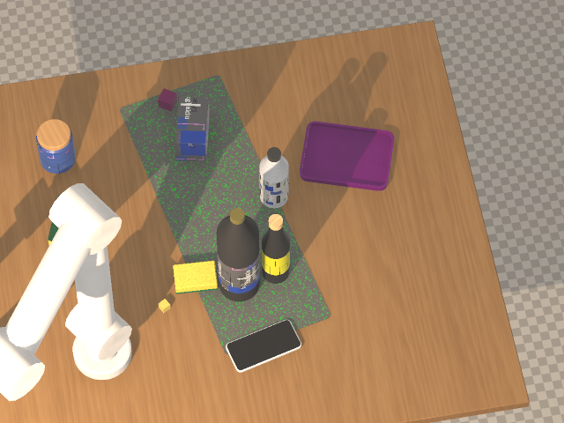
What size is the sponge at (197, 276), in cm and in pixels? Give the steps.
Physical size ≈ 9.0 cm
Endpoints: (174, 279), (216, 274)
Size in pixels = √((216 − 174)² + (279 − 274)²) = 42 px
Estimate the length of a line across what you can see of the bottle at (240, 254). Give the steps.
Physical size ≈ 8.4 cm
Endpoints: (218, 255), (258, 254)
Size in pixels = √((258 − 218)² + (255 − 254)²) = 40 px
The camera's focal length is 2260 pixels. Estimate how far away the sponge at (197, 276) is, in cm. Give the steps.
Depth = focal length × physical size ÷ size in pixels = 2260 × 9.0 ÷ 42 = 484.3 cm
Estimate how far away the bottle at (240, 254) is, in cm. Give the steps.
Depth = focal length × physical size ÷ size in pixels = 2260 × 8.4 ÷ 40 = 474.6 cm
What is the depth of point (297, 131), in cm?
504.5
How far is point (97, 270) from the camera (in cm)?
438.1
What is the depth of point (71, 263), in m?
4.21
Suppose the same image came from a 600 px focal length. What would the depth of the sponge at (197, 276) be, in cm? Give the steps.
Depth = focal length × physical size ÷ size in pixels = 600 × 9.0 ÷ 42 = 128.6 cm
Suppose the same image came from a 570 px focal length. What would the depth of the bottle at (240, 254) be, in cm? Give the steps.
Depth = focal length × physical size ÷ size in pixels = 570 × 8.4 ÷ 40 = 119.7 cm
